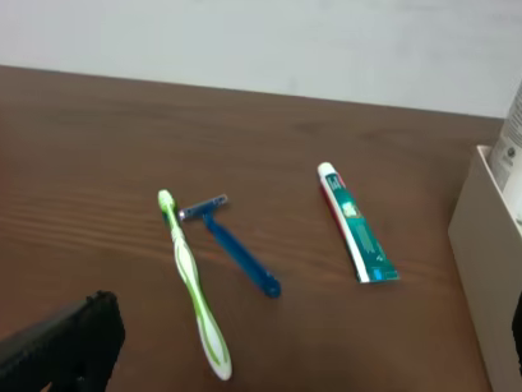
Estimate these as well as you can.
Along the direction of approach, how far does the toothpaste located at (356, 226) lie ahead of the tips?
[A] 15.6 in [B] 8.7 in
B
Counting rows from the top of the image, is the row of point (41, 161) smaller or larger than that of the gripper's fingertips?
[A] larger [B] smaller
B
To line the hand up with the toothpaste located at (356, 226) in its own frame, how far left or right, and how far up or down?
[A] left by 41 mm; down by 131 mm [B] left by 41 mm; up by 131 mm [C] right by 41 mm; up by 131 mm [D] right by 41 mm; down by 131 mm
D
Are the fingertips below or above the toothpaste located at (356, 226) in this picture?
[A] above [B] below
B
